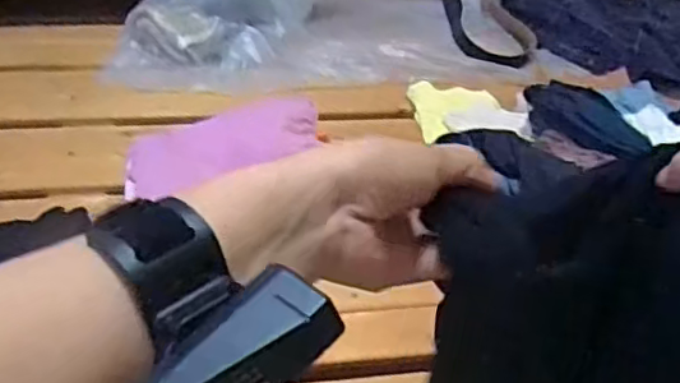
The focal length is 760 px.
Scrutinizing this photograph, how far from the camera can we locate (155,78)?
4.185ft

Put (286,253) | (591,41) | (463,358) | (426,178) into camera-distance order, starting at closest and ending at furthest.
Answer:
1. (286,253)
2. (426,178)
3. (463,358)
4. (591,41)

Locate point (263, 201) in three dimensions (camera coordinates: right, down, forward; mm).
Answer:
(-29, 4, 295)

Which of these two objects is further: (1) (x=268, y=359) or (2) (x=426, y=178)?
(2) (x=426, y=178)

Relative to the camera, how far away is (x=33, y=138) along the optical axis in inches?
42.53

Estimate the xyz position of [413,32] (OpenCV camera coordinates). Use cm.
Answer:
(13.7, -29.0, 141.1)

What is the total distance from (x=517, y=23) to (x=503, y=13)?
0.132ft

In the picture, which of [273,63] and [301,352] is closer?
[301,352]

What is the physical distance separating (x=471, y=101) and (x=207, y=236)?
1032 mm

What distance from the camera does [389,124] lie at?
1.183 metres

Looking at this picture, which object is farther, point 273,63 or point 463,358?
point 273,63

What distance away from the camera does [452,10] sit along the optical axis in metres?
1.465

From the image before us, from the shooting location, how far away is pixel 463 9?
4.836 feet

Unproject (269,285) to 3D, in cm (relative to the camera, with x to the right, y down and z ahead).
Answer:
(-2.4, 3.2, 26.1)

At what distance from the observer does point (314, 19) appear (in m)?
1.375

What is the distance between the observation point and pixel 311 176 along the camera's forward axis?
0.301 metres

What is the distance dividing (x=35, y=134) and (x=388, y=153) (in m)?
0.892

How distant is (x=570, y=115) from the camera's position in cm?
107.1

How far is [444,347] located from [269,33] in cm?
76.3

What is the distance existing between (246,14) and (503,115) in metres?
0.469

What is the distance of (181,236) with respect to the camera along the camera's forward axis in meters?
0.269

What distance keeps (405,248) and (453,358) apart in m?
0.416

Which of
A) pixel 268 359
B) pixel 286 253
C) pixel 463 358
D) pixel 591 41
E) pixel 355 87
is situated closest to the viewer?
pixel 268 359
